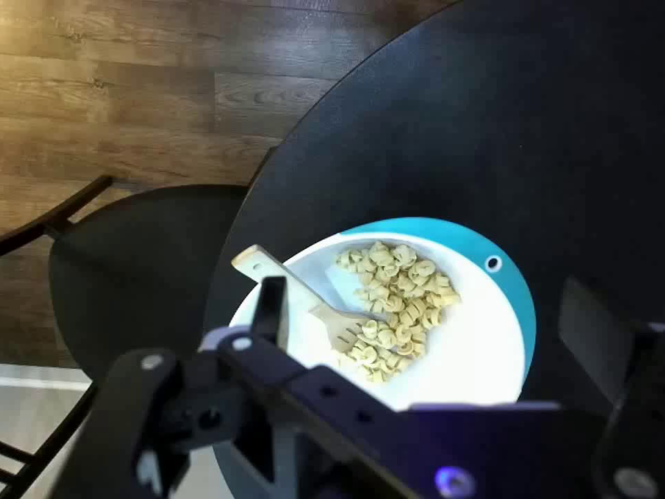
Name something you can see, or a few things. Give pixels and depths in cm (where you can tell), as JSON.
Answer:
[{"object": "light wooden spoon", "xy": [291, 287]}, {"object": "black chair", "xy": [150, 271], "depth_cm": 91.2}]

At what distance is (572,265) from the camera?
608 mm

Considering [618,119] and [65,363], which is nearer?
[618,119]

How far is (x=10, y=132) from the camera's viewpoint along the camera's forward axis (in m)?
1.295

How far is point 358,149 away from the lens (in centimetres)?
55.6

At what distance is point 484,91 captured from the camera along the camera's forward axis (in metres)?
0.538

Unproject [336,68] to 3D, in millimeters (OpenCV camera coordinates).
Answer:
(9, -433, 1220)

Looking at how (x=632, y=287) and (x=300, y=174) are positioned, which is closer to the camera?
(x=300, y=174)

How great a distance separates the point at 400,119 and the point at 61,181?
1120 millimetres

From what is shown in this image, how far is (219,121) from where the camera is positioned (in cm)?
127.5

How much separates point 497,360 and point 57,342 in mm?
1415

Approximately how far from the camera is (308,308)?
57.2 centimetres

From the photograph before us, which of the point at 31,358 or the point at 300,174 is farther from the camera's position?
the point at 31,358

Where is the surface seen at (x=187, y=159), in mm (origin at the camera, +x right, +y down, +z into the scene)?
(-375, -232, 1313)

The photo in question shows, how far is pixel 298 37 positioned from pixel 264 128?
0.231m

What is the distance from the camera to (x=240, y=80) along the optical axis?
1.238m

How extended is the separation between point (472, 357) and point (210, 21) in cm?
101.8

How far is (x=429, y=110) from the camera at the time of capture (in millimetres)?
544
